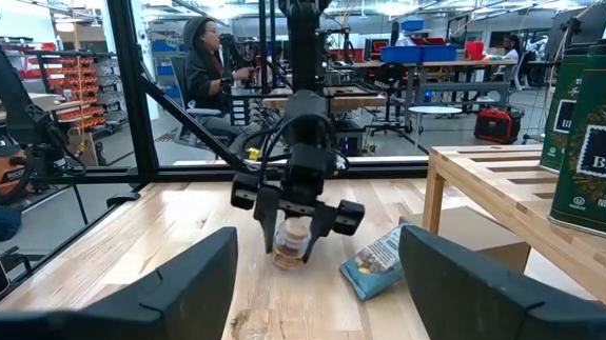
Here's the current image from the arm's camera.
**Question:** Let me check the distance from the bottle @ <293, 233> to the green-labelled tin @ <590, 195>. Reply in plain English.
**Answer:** About 11.1 inches.

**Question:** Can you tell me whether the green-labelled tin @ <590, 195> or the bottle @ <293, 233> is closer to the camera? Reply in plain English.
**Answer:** The green-labelled tin is closer.

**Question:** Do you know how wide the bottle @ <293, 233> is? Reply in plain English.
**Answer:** I'd say 1.6 inches.

